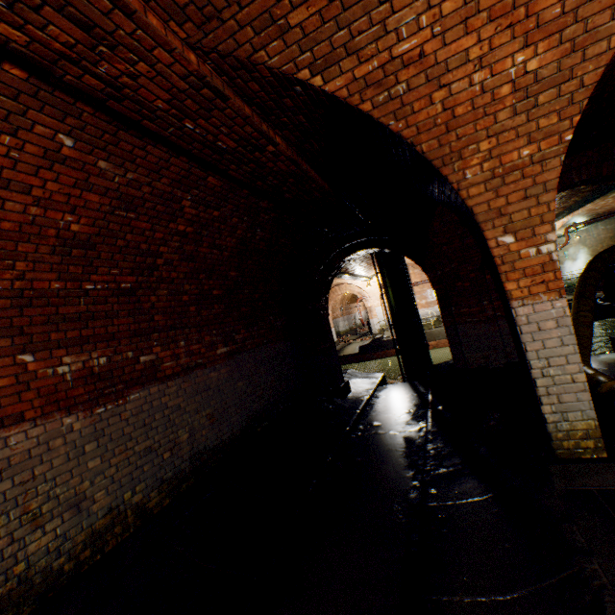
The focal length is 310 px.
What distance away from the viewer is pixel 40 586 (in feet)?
9.36

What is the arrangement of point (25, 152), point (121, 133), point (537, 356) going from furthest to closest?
point (537, 356), point (121, 133), point (25, 152)

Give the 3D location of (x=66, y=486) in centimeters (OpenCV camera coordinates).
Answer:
(-251, 187, 321)

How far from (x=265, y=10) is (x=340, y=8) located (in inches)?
20.9

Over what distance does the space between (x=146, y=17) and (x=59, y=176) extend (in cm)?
170

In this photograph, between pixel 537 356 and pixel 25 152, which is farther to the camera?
pixel 537 356

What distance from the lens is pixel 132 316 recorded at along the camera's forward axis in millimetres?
4195

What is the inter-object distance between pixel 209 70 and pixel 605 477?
16.5 ft

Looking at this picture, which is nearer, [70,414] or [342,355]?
[70,414]

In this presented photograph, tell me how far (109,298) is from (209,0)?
3.24m

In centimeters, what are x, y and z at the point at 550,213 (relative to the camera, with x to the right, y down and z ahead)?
(231, -89, 293)

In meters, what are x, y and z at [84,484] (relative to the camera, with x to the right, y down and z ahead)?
(-2.43, 1.93, 3.35)

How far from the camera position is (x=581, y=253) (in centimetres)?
2638

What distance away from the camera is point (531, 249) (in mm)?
3029

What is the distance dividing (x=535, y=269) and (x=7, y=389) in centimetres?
525

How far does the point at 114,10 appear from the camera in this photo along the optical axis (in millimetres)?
1848

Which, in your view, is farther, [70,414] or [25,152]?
[70,414]

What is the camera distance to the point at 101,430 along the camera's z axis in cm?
363

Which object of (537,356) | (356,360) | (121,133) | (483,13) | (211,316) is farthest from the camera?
(356,360)

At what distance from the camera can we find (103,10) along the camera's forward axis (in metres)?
1.83

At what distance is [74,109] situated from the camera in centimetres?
252

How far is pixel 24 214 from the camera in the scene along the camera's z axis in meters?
2.84

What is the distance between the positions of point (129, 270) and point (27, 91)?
210 centimetres
